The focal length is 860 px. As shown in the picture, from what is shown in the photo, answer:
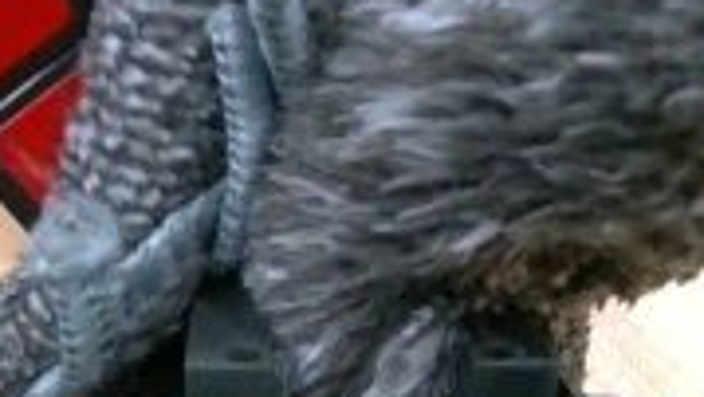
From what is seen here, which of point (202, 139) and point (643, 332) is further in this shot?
point (643, 332)

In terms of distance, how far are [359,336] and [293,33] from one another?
2.7 cm

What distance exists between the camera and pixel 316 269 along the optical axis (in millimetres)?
74

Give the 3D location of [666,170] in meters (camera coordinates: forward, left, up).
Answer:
(0.067, -0.023, 0.002)

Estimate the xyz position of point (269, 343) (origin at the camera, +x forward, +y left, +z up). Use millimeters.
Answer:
(75, 7, -13)

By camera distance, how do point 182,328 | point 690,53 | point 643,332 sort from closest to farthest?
point 690,53 → point 182,328 → point 643,332

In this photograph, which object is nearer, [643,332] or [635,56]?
[635,56]

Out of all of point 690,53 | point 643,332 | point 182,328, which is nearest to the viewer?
point 690,53

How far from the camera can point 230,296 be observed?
0.262ft

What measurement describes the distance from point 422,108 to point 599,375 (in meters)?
0.126

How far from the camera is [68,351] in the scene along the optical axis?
3.17 inches

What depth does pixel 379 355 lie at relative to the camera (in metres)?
0.076

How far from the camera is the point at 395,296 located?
7.5 centimetres

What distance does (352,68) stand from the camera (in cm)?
6.9

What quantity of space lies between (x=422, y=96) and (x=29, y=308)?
0.044 m

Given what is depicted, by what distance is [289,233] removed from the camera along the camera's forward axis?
7.4 cm

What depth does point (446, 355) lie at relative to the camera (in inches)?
3.01

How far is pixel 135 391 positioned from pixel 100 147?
25mm

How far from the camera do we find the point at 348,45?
0.069 meters

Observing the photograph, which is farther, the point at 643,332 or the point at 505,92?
the point at 643,332

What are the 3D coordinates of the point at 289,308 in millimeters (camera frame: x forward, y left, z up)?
(76, 6, -10)

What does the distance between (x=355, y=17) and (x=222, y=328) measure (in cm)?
2.9
